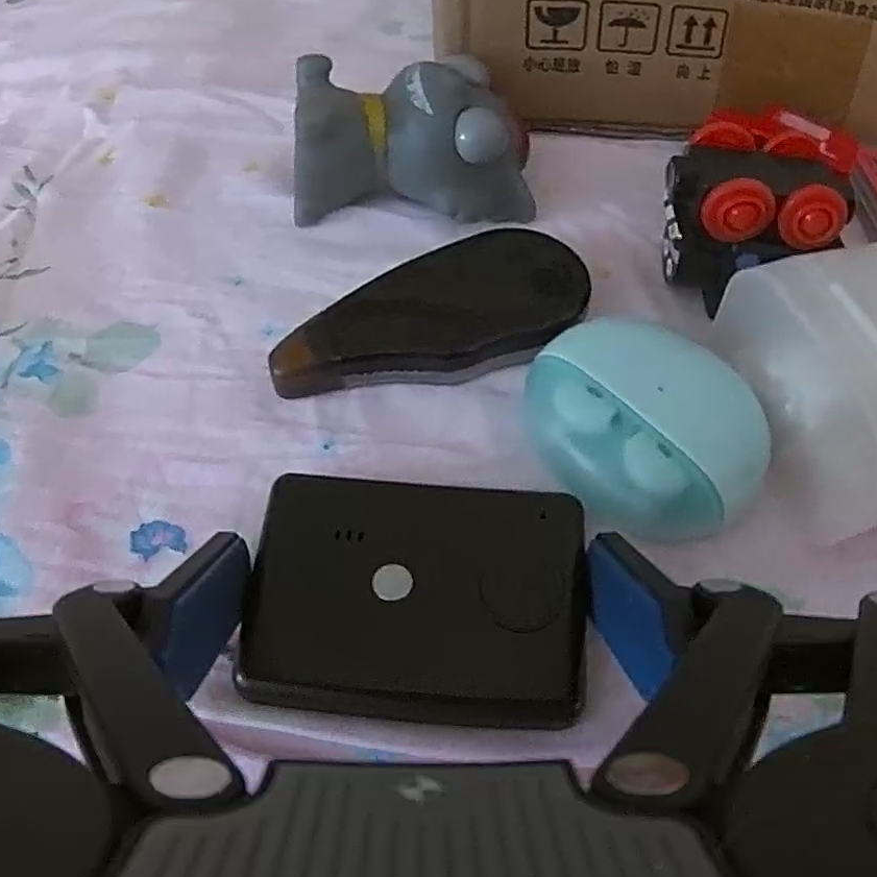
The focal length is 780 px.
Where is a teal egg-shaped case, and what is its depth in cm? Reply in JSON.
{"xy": [648, 442], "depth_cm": 15.7}
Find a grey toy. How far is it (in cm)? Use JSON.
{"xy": [408, 148], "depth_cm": 21.2}
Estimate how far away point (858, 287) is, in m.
0.158
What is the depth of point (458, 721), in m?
0.129
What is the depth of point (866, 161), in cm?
24.5
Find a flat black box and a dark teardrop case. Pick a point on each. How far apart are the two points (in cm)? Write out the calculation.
Flat black box: pixel (416, 608), depth ≈ 13.7 cm
Dark teardrop case: pixel (438, 315), depth ≈ 19.2 cm
Offset across the image ≈ 5.7 cm
Depth offset = 19.2 - 13.7 = 5.5 cm
Distance = sqrt(offset across the image^2 + depth offset^2) = sqrt(5.7^2 + 5.5^2) = 7.9 cm
